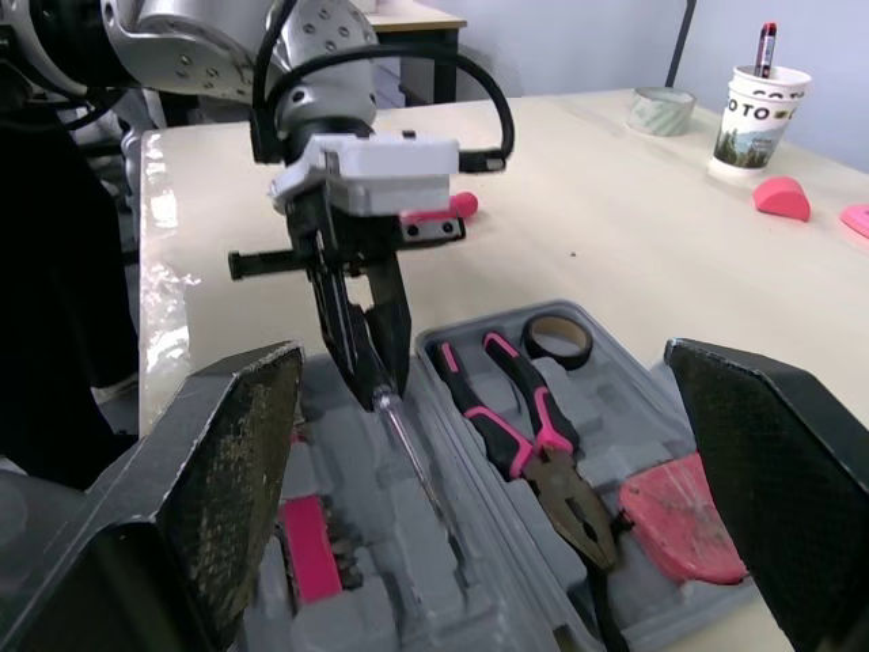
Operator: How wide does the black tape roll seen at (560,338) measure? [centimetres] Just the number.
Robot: 4.2
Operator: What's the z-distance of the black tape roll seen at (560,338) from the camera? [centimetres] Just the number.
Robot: 33.3
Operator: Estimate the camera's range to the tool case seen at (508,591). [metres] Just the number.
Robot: 0.207
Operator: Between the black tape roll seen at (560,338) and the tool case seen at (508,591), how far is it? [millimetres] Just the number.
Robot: 166
